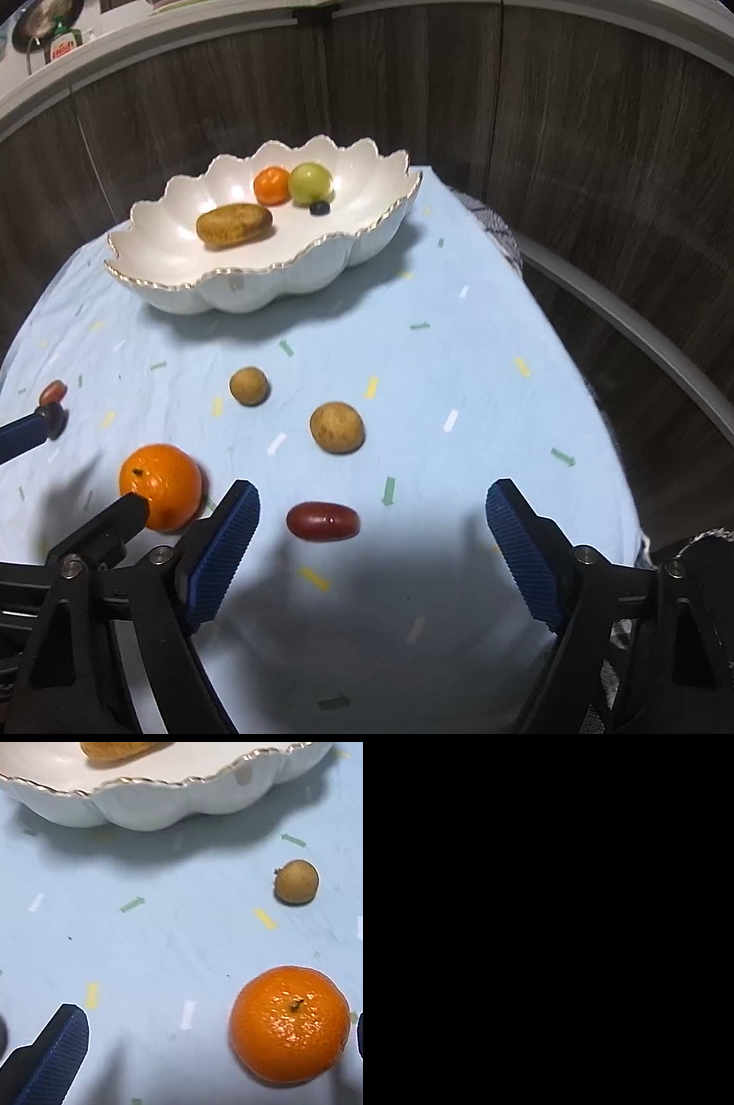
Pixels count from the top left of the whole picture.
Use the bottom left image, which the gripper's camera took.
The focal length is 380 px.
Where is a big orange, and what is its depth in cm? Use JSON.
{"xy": [289, 1023], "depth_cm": 12.7}
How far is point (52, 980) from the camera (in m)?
0.18
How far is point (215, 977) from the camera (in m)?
0.18
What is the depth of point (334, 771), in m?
0.27
